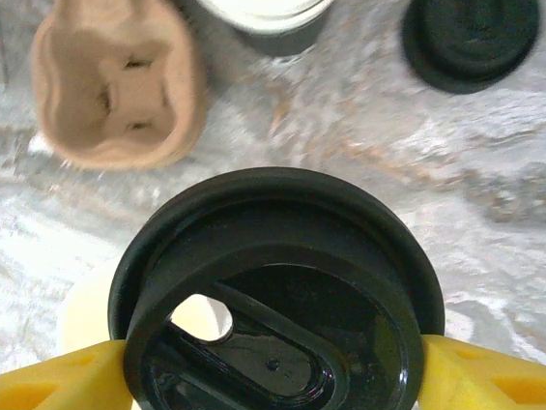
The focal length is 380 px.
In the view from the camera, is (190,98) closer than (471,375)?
No

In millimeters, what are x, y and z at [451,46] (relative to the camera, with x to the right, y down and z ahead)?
(118, -105, 251)

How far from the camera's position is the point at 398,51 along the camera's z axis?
0.930 ft

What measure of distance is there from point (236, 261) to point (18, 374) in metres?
0.048

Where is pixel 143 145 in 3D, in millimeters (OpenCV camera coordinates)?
(-82, -37, 238)

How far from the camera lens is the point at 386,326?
0.084 metres

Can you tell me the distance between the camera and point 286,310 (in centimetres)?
8.5

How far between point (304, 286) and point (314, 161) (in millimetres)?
217

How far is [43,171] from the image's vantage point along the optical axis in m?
0.308

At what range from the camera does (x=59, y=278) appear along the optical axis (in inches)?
12.29

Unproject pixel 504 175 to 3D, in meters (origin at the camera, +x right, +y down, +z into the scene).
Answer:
(0.174, -0.022, 0.283)

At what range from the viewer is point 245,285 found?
0.081m

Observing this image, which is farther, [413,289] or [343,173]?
[343,173]

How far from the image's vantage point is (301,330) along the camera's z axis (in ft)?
0.275

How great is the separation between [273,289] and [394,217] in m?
0.033

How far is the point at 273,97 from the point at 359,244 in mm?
229

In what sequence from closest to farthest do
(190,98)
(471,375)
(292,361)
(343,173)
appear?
(471,375) < (292,361) < (190,98) < (343,173)

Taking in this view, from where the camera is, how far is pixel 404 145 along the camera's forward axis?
0.287 m

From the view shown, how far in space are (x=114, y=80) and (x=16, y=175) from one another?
122 millimetres

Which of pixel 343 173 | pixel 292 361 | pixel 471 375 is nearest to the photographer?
pixel 471 375

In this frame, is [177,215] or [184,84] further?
[184,84]

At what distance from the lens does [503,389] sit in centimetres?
6.9

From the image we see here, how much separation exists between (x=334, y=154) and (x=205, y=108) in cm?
10.3
